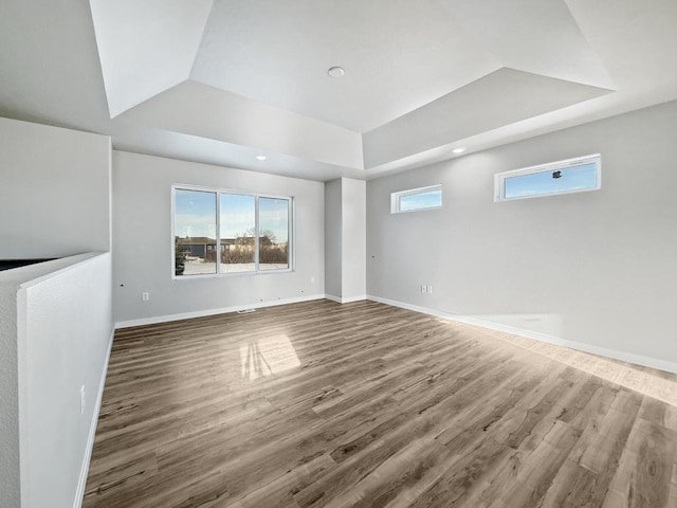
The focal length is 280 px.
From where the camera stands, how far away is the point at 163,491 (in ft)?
4.55

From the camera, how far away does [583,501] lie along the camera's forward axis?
135cm

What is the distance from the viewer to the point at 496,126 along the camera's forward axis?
3.15m

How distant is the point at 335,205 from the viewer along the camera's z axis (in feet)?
18.4

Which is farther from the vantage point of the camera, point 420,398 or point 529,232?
point 529,232

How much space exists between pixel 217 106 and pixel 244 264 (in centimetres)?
267

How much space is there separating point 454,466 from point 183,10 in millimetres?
3268

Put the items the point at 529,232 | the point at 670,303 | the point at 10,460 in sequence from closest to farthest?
the point at 10,460, the point at 670,303, the point at 529,232

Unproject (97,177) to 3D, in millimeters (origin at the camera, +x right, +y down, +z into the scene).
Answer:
(-2691, -858, 3156)

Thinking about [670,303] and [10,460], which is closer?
[10,460]

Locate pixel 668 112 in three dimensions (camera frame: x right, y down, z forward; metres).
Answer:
(3.05, -1.31, 2.62)

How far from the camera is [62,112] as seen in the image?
2633 mm

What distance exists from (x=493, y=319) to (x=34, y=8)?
4.94m

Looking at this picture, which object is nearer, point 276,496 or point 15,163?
point 276,496

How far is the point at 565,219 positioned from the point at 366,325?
9.03 ft

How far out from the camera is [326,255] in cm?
592

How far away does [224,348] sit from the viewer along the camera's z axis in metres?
3.21

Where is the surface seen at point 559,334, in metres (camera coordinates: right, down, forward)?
(2.59, 0.95, 3.31)

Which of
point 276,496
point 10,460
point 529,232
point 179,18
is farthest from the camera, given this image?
point 529,232

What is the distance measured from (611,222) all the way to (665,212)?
0.37 meters

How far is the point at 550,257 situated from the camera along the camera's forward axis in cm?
336

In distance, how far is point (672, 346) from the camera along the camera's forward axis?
2.64 meters

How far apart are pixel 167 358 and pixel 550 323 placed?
4.35 metres
